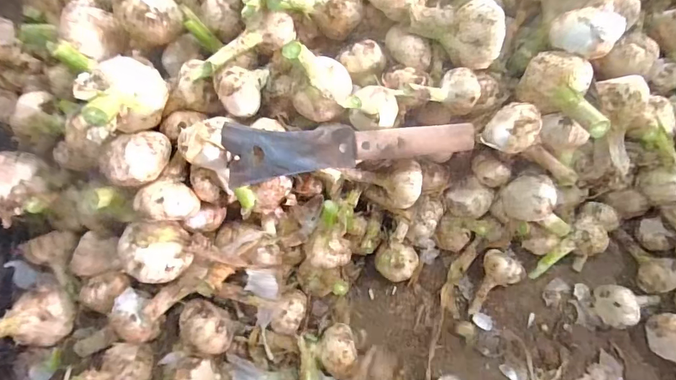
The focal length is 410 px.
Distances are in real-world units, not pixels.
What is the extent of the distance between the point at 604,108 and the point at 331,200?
0.292m

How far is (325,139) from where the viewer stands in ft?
1.251

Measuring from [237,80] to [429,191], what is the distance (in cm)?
23.5

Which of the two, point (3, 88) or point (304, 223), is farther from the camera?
point (3, 88)

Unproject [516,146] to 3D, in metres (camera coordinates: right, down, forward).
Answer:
(0.174, -0.042, 0.396)

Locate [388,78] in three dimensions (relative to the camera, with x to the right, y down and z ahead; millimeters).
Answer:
(50, -111, 405)

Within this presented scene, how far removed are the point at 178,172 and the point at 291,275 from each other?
0.172m

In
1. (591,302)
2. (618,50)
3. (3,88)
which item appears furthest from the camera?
(3,88)

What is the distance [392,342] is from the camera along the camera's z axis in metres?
0.476

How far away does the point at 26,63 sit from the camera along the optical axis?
56.8cm

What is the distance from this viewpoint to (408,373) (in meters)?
0.459

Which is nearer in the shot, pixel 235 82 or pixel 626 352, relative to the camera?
pixel 235 82

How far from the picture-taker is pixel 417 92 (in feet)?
1.277

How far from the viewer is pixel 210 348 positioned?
42.9 centimetres

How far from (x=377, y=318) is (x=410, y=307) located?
0.137 ft

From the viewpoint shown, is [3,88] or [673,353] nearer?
[673,353]

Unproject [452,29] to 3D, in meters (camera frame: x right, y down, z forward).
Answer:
(0.114, -0.158, 0.400)

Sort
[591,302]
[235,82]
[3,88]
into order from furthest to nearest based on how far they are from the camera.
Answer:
[3,88]
[591,302]
[235,82]

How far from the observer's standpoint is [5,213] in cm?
44.3

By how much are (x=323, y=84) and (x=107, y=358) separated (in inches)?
14.43

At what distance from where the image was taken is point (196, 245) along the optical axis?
0.410m

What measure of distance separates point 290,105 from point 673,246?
45.5 cm

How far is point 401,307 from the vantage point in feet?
1.608
